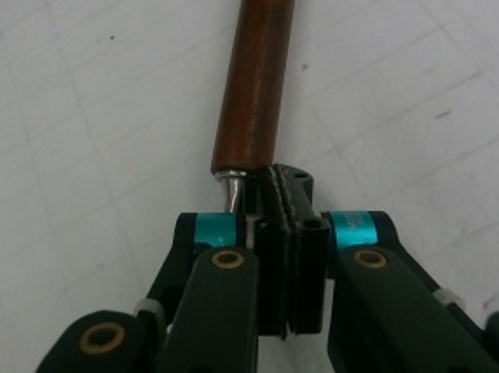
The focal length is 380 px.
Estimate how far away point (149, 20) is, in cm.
14.5
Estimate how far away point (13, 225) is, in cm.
13.2
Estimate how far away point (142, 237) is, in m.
0.120
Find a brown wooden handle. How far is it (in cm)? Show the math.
Position in the image: (252, 100)
Endpoints: (230, 70), (283, 78)
Size in the image = √((283 − 230)² + (78 − 70)²) = 54 px
Physical size ≈ 1.4 cm
Depth = focal length × physical size / size in the image = 380 × 1.4 / 54 = 9.9 cm
